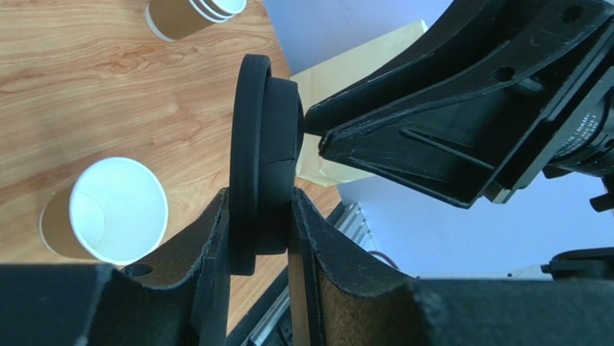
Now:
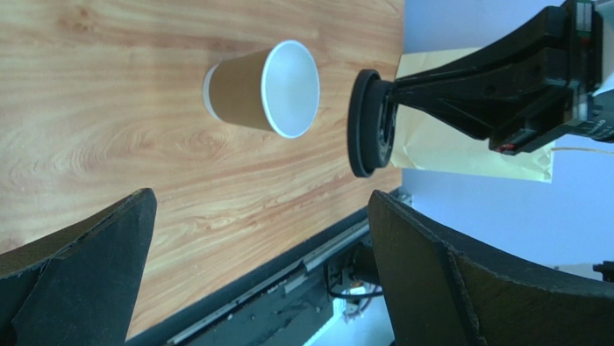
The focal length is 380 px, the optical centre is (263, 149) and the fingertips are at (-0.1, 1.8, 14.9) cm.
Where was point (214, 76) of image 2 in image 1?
[44, 219]
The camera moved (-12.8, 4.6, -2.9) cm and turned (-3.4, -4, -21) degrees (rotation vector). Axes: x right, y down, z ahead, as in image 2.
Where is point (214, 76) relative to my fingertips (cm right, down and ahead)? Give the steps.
In image 1: (44, 219)
Lens distortion: small
Corrected for the turn = (44, 219) rotated by (3.4, 4, 21) degrees = (72, 119)
Shift in x = 72 - 214 = -142 px
Pixels from centre = 72 - 263 = -191 px
Depth = (focal length * move right - pixels from centre * move ahead) / shift = (380 * (-12.8) - (-191) * (-2.9)) / (-142) = (-4864 - 553.9) / (-142) = -5417.9 / (-142) = 38.2 cm
Right of the camera = (x - centre x) * depth / focal length = (214 - 263) * 38.2 / 380 = -4.9 cm
Down from the camera = (y - centre y) * depth / focal length = (76 - 149) * 38.2 / 380 = -7.3 cm
From the fingertips = (right, down, depth) - fingertips = (-4.9, -7.3, 38.2) - (-0.1, 1.8, 14.9) = (-4.8, -9.1, 23.3) cm
Between the fingers? no
